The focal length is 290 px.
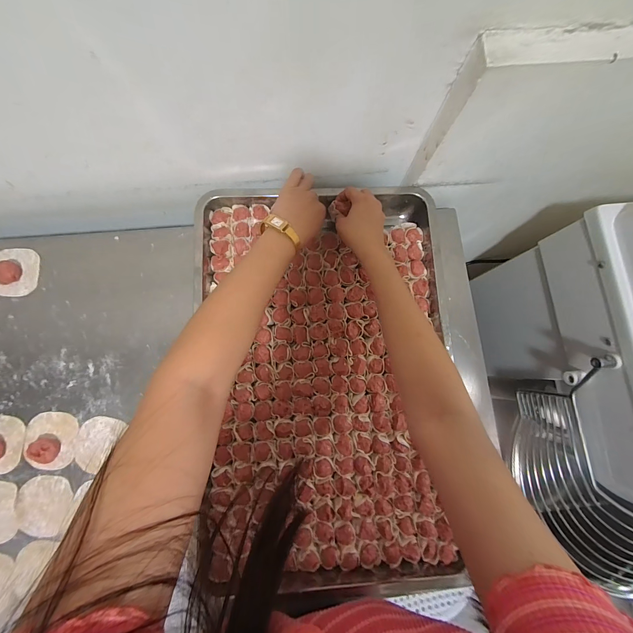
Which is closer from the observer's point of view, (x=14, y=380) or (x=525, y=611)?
(x=525, y=611)

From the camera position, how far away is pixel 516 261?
65.3cm

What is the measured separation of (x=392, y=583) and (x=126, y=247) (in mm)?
668

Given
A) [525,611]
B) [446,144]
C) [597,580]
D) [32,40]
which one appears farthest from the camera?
[597,580]

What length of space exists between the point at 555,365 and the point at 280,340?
21.40 inches

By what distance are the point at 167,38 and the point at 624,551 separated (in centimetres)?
103.3

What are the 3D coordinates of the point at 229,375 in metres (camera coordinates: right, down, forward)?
(-0.083, 0.056, 0.279)

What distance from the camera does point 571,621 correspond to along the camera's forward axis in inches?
6.86

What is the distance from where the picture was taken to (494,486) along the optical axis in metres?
0.242

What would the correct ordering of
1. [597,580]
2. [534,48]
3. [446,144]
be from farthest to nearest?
[597,580] > [446,144] > [534,48]

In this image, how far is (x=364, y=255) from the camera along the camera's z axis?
39.2cm

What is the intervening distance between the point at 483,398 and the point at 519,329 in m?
0.279

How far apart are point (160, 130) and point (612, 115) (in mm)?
594

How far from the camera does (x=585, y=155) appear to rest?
461 mm

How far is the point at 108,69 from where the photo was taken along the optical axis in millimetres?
294

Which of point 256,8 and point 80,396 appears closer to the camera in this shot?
point 256,8

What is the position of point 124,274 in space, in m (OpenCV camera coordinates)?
(-0.329, -0.072, 0.500)

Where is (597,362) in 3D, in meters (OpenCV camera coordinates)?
(0.439, 0.072, 0.458)

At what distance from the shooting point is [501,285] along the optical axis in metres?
0.703

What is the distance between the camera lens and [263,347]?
0.457 m

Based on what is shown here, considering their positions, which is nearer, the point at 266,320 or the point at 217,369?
the point at 217,369

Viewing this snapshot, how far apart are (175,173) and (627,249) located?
69.8 cm

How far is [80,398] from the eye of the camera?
1.525ft
